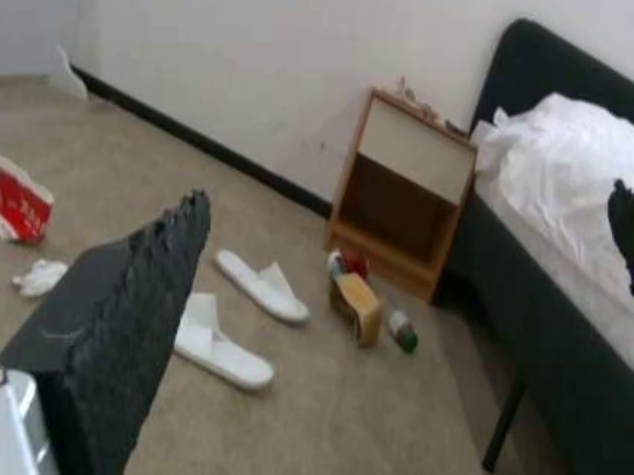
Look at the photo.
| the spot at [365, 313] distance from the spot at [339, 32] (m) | 0.96 |
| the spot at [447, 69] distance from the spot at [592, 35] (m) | 0.56 |
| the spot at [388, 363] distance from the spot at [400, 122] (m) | 0.63 |
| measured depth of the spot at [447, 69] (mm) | 1807 |
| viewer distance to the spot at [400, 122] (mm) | 1558 |
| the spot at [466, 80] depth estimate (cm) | 181 |
